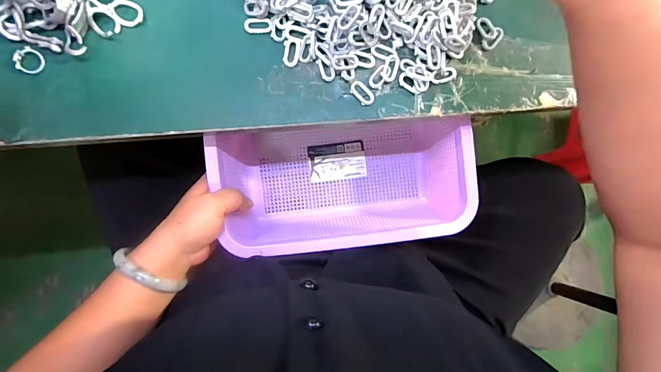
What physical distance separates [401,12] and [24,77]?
333 mm

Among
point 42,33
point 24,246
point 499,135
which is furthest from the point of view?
point 499,135

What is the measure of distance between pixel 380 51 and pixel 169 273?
281mm

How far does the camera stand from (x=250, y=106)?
1.035ft

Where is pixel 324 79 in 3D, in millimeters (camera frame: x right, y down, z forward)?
(-6, -97, 317)

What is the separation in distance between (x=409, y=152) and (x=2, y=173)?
41.54 inches

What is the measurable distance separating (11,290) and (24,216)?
209mm

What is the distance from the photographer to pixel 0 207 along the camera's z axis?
0.918 m

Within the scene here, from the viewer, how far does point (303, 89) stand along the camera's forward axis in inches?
12.53

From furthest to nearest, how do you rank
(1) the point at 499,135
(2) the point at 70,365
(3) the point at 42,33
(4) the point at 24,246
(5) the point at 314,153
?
1. (1) the point at 499,135
2. (4) the point at 24,246
3. (5) the point at 314,153
4. (3) the point at 42,33
5. (2) the point at 70,365

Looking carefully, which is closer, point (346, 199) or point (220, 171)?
point (220, 171)

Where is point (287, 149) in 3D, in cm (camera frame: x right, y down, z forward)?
(-5.2, -4.4, 41.9)

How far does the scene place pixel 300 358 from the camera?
180 mm

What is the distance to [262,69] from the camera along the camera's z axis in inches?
12.41

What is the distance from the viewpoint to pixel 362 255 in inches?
13.32

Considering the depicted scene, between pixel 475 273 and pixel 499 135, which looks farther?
pixel 499 135

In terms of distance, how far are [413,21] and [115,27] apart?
0.264m

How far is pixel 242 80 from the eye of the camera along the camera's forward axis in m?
0.314

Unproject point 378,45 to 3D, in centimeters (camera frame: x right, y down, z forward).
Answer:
(4.5, -13.0, 32.3)

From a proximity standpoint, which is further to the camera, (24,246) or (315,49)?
(24,246)

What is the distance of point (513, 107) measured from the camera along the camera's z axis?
333 millimetres

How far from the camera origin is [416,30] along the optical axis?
31.2cm

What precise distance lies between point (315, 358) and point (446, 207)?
255 millimetres
